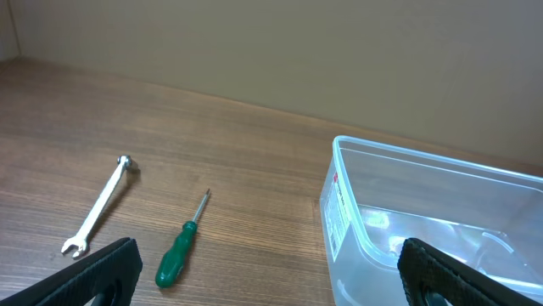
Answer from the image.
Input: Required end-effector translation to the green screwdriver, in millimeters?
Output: Left: 89 millimetres, down: 124 millimetres and forward: 106 millimetres
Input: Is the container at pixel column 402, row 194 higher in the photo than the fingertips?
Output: Yes
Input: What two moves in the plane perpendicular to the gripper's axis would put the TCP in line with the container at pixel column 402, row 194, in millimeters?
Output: Right: 180 millimetres and down: 144 millimetres
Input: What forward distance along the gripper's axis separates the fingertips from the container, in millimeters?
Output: 245 millimetres
